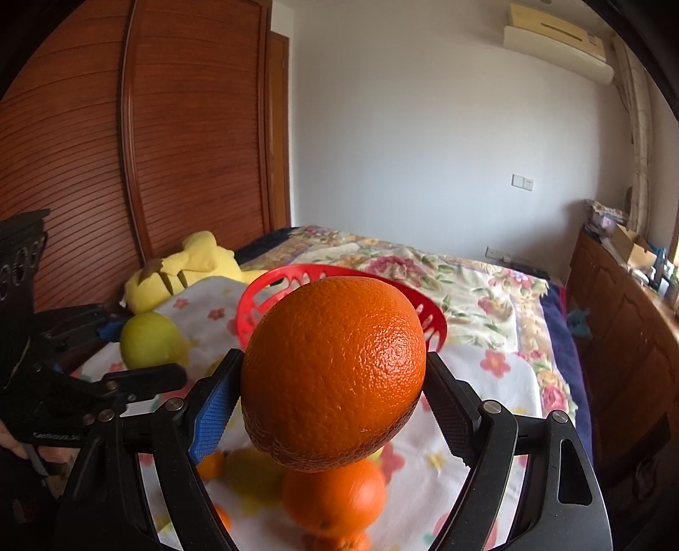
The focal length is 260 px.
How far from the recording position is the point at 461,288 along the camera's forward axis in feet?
3.359

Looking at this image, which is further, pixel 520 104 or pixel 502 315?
pixel 520 104

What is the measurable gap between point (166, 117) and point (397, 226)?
71.93 inches

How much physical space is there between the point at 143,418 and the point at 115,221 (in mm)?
924

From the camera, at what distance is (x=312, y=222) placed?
245.0cm

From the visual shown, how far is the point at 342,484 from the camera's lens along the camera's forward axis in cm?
13.2

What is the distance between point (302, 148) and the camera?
2111 millimetres

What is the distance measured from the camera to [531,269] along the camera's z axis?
5.286 feet

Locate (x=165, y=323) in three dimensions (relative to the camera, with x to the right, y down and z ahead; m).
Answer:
(-0.107, 0.027, 0.141)

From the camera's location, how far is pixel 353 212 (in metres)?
2.203

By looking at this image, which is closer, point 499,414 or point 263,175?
point 499,414

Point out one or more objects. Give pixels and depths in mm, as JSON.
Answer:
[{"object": "floral quilt", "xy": [467, 276], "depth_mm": 1087}, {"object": "large orange", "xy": [333, 373], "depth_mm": 76}, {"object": "green apple", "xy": [146, 341], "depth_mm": 124}, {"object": "wooden wardrobe", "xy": [127, 169], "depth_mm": 598}, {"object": "red basket", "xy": [271, 292], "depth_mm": 368}]

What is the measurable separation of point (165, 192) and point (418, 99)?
1.744 meters

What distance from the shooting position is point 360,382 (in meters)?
0.076

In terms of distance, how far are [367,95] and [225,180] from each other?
4.544 ft

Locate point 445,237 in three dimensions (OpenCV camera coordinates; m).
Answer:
(0.896, -0.345, 1.925)

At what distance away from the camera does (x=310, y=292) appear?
95mm

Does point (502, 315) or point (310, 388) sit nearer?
point (310, 388)
